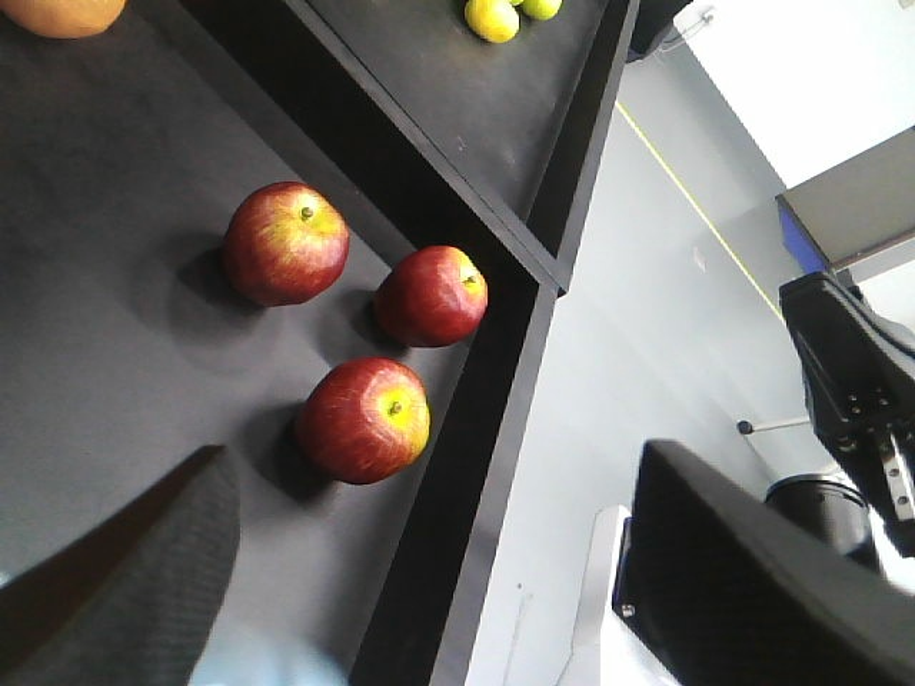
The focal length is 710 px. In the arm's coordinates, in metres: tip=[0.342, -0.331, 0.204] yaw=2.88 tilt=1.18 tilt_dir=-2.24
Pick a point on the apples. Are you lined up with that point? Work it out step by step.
Apples: pixel (365, 420)
Spot straight below the gripper: left of the image
Gap right in the image ~ 0.150 m
Gap up in the image ~ 0.147 m
Image right, in the arm's axes = (cos(yaw), sin(yaw)) = (cos(2.88), sin(2.88)) = (-0.966, 0.259)
Image up, in the arm's axes = (-sin(yaw), cos(yaw)) = (-0.259, -0.966)
Move = gap right * image right + gap up * image up = 0.150 * (-0.966, 0.259) + 0.147 * (-0.259, -0.966) = (-0.183, -0.103) m
Goal = tip + move = (0.342, -0.331) + (-0.183, -0.103) = (0.159, -0.434) m
Length of the move = sqrt((-0.183)**2 + (-0.103)**2) = 0.210 m
Lined up (within 0.02 m)? 0.210 >= 0.02, so no
